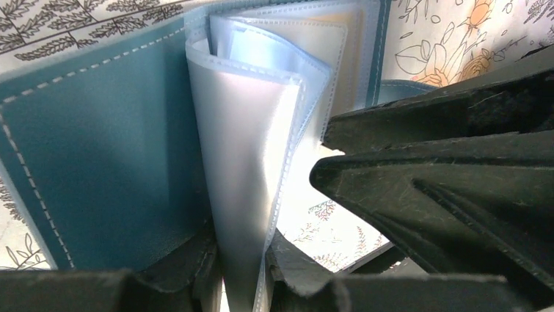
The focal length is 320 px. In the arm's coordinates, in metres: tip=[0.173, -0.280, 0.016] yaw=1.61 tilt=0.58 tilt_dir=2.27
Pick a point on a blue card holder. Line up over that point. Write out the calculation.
Blue card holder: at (103, 125)
Going straight down, the gripper lands at: (233, 211)
Error right in the picture ≈ -0.050 m
Error up in the picture ≈ 0.058 m
Picture right, in the arm's axes = (cos(yaw), sin(yaw)) = (cos(1.61), sin(1.61)) = (-0.039, 0.999)
Picture up, in the arm's axes = (-sin(yaw), cos(yaw)) = (-0.999, -0.039)
Move = error right × picture right + error up × picture up = -0.050 × (-0.039, 0.999) + 0.058 × (-0.999, -0.039) = (-0.056, -0.052) m
Goal = tip + move = (0.173, -0.280) + (-0.056, -0.052) = (0.117, -0.332) m
Distance to move = √((-0.056)² + (-0.052)²) = 0.076 m
Lined up already (within 0.02 m)? 0.076 ≥ 0.02, so no
